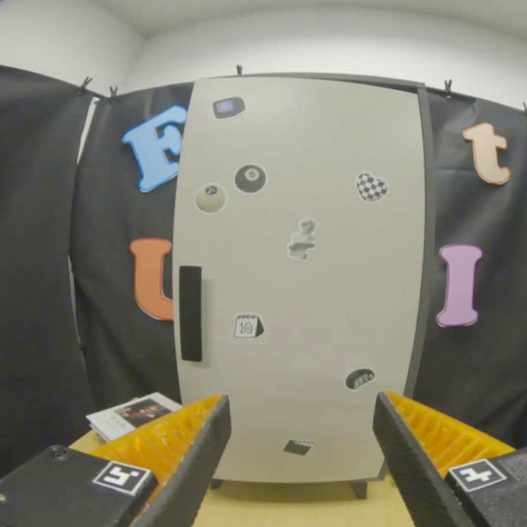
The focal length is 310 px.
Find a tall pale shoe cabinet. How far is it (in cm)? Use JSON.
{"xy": [305, 311], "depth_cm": 45.4}
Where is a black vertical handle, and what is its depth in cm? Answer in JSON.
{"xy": [190, 313], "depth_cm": 44.6}
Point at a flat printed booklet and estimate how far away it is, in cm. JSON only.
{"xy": [134, 414], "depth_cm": 70.6}
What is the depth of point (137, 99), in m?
0.966
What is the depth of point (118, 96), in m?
0.969
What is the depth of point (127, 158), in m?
0.997
